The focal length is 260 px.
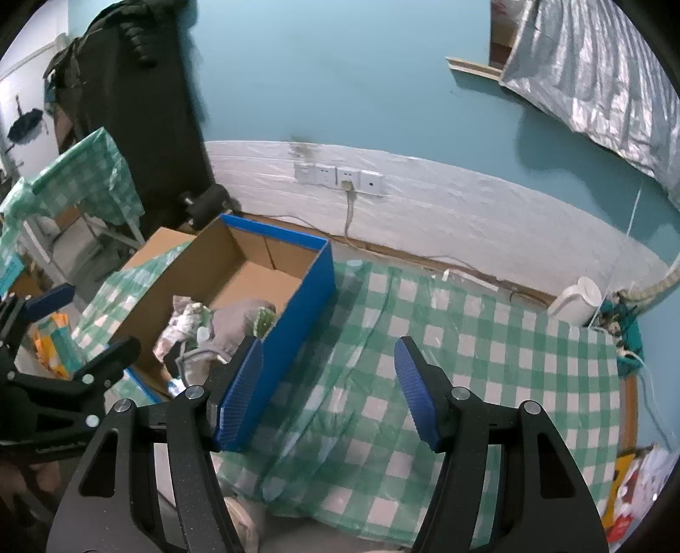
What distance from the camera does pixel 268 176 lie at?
1006 mm

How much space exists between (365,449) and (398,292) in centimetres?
25.3

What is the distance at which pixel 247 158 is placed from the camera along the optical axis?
0.974 metres

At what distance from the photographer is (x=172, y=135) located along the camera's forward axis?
835 mm

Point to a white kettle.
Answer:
[578, 298]

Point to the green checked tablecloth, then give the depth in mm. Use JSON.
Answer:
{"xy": [489, 353], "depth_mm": 350}

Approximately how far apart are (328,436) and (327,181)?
0.824 metres

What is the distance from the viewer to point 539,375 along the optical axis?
0.308 m

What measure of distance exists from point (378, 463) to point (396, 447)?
0.105 ft

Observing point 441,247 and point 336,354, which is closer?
point 336,354

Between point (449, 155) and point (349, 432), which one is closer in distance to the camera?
point (349, 432)

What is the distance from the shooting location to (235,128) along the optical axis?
889 millimetres

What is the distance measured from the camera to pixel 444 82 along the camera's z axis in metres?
0.497

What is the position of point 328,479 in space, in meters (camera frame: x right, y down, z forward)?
(-0.001, 0.244, 0.246)

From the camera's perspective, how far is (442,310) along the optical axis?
1.317 feet

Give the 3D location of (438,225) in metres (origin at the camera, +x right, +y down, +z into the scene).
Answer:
(0.371, -0.170, 0.829)

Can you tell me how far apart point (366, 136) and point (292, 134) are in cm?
27.1

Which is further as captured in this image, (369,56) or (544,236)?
(544,236)

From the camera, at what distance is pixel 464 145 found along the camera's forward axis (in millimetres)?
600
